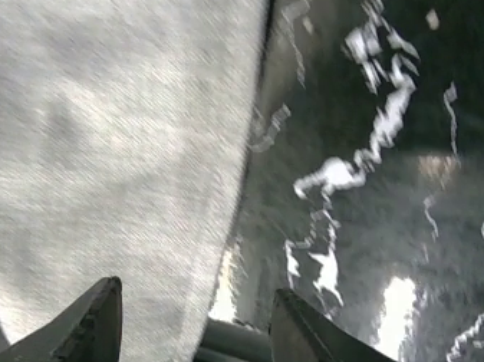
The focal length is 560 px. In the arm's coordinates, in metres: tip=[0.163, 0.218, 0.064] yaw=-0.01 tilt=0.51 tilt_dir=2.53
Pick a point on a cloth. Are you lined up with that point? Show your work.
Cloth: pixel (0, 68)
Going straight down, the gripper lands at: (260, 200)
Gap right in the image ≈ -0.096 m
Gap up in the image ≈ 0.036 m
Image right, in the arm's axes = (cos(yaw), sin(yaw)) = (cos(-0.01), sin(-0.01)) = (1.000, -0.010)
Image up, in the arm's axes = (-sin(yaw), cos(yaw)) = (0.010, 1.000)
Move = gap right * image right + gap up * image up = -0.096 * (1.000, -0.010) + 0.036 * (0.010, 1.000) = (-0.096, 0.037) m
New position = tip + move = (0.163, 0.218) + (-0.096, 0.037) = (0.067, 0.255) m
Length of the move = sqrt((-0.096)^2 + 0.037^2) = 0.103 m
Lined up (within 0.02 m)? 0.103 >= 0.02, so no
